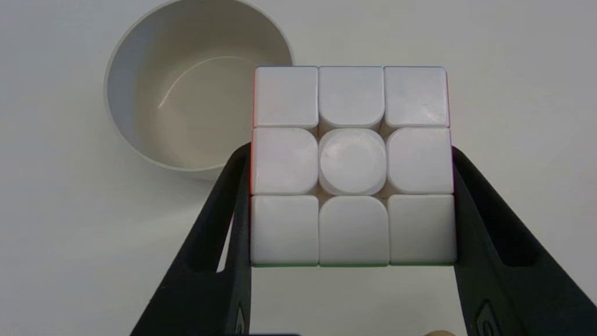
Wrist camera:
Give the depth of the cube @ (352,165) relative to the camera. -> The depth is 10.8 centimeters.
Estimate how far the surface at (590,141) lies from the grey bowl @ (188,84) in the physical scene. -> approx 29.9 centimeters
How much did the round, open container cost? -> Can't tell from the photo
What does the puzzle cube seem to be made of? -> Plastic
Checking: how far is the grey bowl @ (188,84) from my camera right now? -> I'd say 28.4 centimeters.
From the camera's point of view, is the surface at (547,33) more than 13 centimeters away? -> Yes
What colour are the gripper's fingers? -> Black
